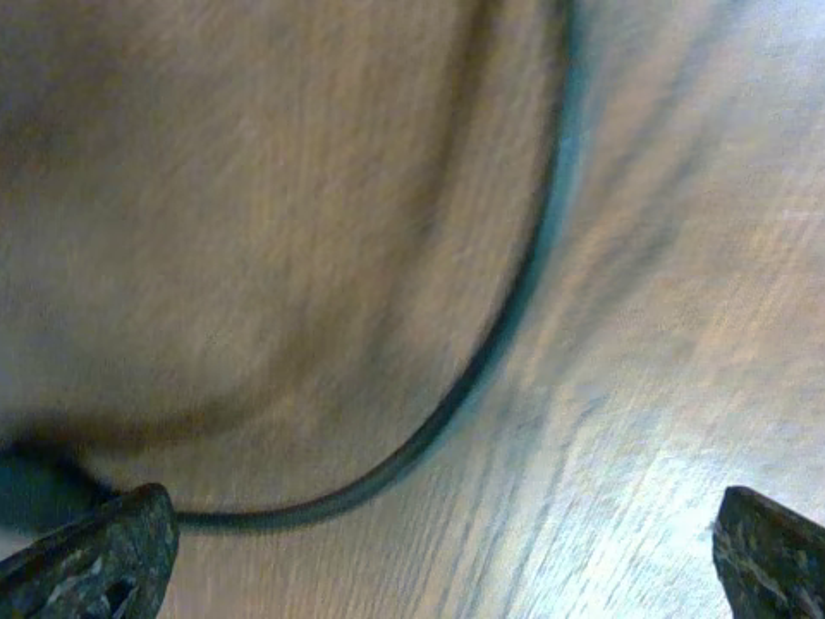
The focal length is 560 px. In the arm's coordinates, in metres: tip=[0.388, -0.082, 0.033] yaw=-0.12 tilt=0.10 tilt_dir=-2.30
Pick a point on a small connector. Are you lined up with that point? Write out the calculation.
Small connector: at (18, 489)
Where the gripper would land: (458, 367)
Error right in the picture ≈ -0.122 m
Error up in the picture ≈ -0.043 m
Picture right, in the arm's axes = (cos(yaw), sin(yaw)) = (cos(-0.12), sin(-0.12)) = (0.993, -0.120)
Picture up, in the arm's axes = (-sin(yaw), cos(yaw)) = (0.120, 0.993)
Move = error right × picture right + error up × picture up = -0.122 × (0.993, -0.120) + (-0.043) × (0.120, 0.993) = (-0.126, -0.028) m
New position = tip + move = (0.388, -0.082) + (-0.126, -0.028) = (0.262, -0.110) m
Distance to move = √((-0.126)² + (-0.028)²) = 0.129 m
Lined up (within 0.02 m)? 0.129 ≥ 0.02, so no
